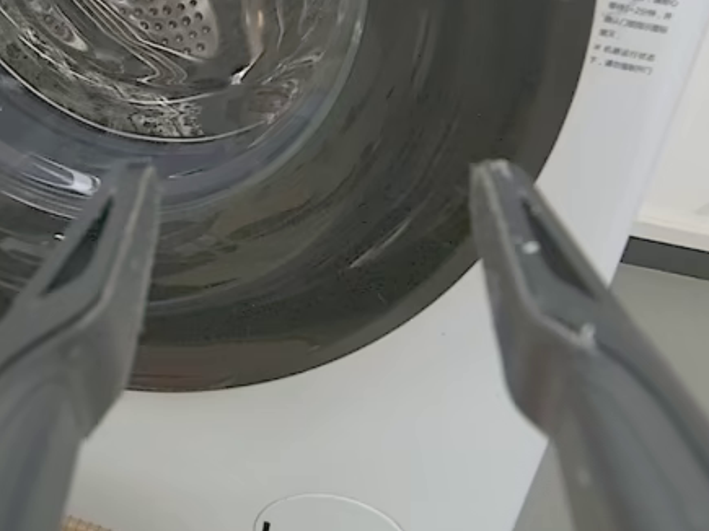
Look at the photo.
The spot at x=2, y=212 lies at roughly 46.4 cm from the camera.
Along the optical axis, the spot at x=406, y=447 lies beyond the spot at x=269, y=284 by 10.0 cm.
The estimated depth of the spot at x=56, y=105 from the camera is 47.9 cm.
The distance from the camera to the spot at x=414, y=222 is 40.5 cm.
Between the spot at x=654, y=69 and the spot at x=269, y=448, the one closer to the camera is the spot at x=654, y=69.
